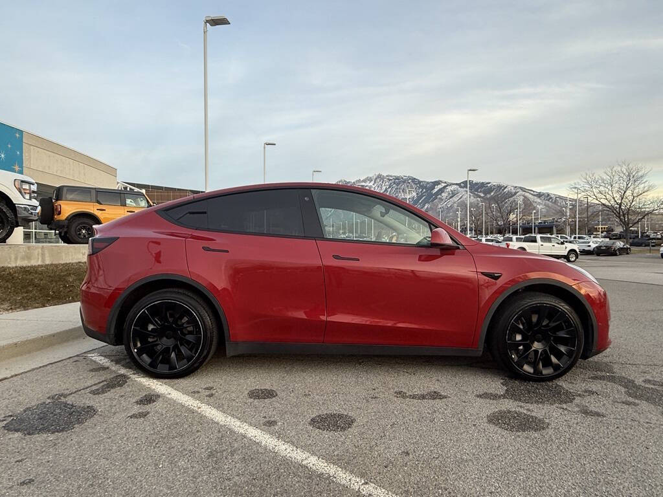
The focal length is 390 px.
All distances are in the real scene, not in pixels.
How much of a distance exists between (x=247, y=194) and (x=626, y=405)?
135 inches

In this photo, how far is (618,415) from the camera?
2662mm

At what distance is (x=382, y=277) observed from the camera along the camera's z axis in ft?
10.5

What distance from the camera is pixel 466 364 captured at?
3.74m

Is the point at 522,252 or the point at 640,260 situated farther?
the point at 640,260

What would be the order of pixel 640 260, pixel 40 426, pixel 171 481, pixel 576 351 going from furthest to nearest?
pixel 640 260 → pixel 576 351 → pixel 40 426 → pixel 171 481

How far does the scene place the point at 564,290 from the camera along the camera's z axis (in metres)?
3.31

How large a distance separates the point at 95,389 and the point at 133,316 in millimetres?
638

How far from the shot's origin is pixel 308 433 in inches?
95.7

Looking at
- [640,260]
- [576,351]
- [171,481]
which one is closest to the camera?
[171,481]

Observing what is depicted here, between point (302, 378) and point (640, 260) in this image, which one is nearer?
point (302, 378)

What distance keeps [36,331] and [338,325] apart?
388 centimetres

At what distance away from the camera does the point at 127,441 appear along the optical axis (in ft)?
7.71

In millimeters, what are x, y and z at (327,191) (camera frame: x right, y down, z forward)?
(-39, -521, 3557)

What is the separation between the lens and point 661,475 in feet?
6.51

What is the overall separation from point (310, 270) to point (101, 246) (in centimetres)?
187

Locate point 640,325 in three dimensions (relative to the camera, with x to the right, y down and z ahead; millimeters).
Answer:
(4368, 1093, 5469)

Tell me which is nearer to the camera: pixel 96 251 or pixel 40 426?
pixel 40 426

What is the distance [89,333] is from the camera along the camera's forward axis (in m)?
3.46

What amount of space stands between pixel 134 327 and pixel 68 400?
681 millimetres

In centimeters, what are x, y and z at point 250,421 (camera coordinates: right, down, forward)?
(-54, 116, 259)

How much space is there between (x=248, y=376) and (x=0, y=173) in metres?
8.34

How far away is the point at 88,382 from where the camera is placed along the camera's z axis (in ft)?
10.9
